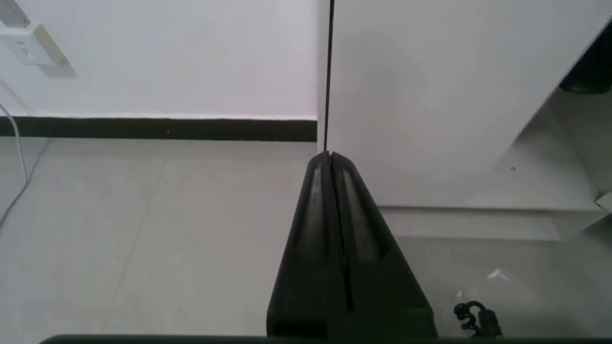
1. Estimate the camera's range to the surface at (21, 273). No need to be exact.
53 centimeters, roughly.
2. Is the surface at (237, 121) more distant from the camera than 30 centimeters? (Y/N)
Y
3. Which has the larger depth value, the surface at (15, 232) or the surface at (336, 137)?
My answer is the surface at (15, 232).
4. Can you measure the surface at (237, 121) to the surface at (21, 273)? No need to be exact.
Looks like 46 centimeters.
